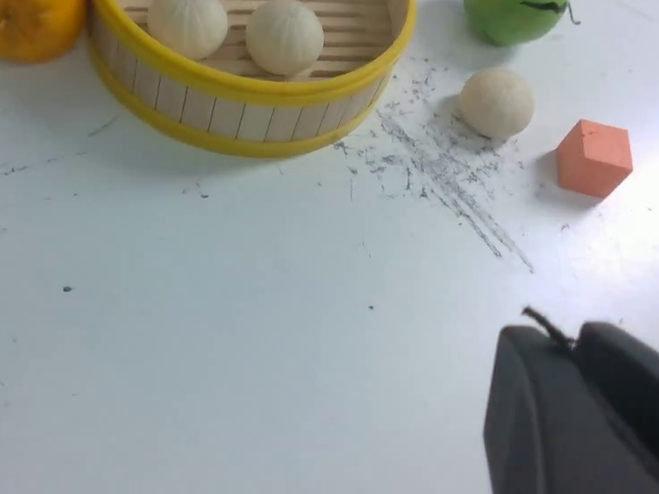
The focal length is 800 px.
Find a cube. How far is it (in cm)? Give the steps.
Position in the image: (594, 152)
Opposite edges: (557, 149), (632, 168)
Apparent size = √((632 - 557)² + (168 - 149)²) = 77 px
Physical size ≈ 5.0 cm
Depth = focal length × physical size / apparent size = 800 × 5.0 / 77 = 51.9 cm
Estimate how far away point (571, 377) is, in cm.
9.6
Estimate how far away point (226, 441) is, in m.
0.418
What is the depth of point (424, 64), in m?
0.602
